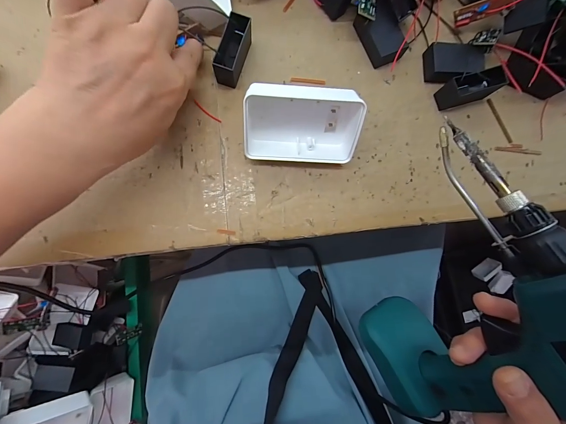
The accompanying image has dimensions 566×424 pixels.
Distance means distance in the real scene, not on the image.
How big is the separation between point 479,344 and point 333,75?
0.804 ft

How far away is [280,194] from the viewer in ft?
0.80

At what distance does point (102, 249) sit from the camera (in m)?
0.23

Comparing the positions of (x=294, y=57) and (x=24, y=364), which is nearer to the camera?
(x=294, y=57)

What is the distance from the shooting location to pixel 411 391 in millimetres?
226

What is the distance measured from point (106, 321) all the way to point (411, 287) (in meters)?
0.49

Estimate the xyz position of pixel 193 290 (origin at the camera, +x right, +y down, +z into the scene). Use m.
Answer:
(-0.133, 0.116, 0.411)

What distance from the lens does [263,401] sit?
31.0 centimetres

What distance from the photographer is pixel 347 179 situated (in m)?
0.25

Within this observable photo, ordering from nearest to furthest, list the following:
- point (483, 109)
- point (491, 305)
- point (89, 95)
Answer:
point (89, 95) < point (491, 305) < point (483, 109)

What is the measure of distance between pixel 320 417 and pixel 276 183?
0.893 feet

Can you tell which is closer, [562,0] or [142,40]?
[142,40]

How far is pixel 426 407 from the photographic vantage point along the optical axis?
225 mm

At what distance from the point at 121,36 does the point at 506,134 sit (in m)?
0.33

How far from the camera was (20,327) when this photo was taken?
0.35 metres

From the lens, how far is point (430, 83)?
0.26 meters

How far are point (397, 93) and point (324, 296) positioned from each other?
0.31 m

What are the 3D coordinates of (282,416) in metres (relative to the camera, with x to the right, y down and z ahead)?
(-0.001, 0.222, 0.300)

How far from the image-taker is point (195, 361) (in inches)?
14.59

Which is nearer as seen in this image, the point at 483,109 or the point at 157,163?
the point at 157,163

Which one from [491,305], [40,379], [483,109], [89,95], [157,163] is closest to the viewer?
[89,95]

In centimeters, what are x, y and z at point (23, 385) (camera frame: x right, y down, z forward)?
(-34.4, 23.0, 36.8)

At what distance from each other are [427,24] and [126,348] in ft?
1.87
